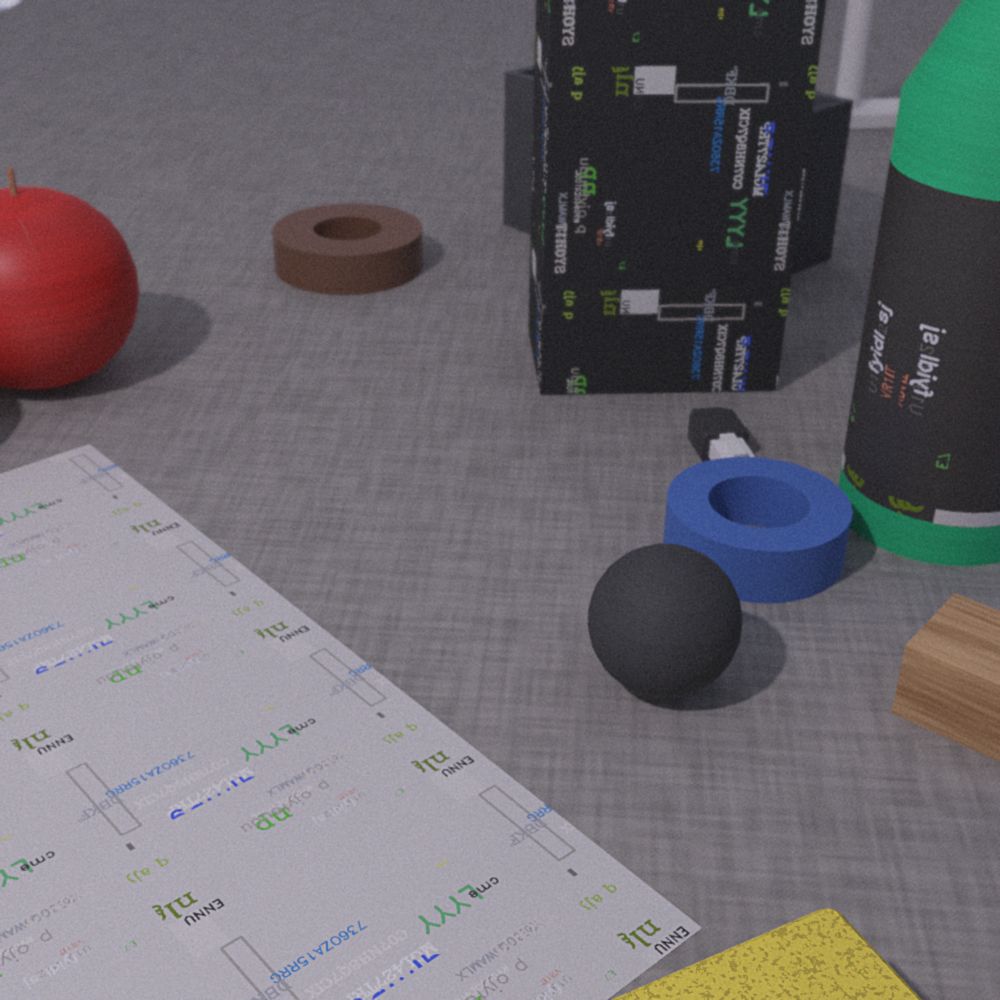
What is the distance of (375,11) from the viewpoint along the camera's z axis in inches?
44.79

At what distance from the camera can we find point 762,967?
266 mm

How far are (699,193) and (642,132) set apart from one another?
0.104 ft

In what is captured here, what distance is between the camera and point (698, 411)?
506mm

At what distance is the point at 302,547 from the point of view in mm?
447

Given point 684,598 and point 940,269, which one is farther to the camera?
point 940,269

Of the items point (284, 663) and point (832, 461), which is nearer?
point (284, 663)

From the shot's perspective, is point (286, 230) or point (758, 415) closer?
point (758, 415)

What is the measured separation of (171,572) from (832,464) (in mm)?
234

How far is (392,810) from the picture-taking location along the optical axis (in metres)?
0.345

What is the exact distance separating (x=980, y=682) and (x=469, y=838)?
13.8 cm

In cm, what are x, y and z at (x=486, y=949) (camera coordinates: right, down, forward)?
(-0.3, 10.0, 30.8)

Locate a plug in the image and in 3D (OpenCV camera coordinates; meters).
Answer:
[717, 434], at (0.077, -0.023, 0.492)

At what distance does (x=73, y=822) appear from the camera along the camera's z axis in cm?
34.0

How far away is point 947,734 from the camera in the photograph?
37.0 cm

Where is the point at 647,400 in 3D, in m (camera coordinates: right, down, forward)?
(0.058, -0.039, 0.539)

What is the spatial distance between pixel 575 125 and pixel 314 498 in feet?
0.525

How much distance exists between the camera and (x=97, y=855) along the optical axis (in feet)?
1.084
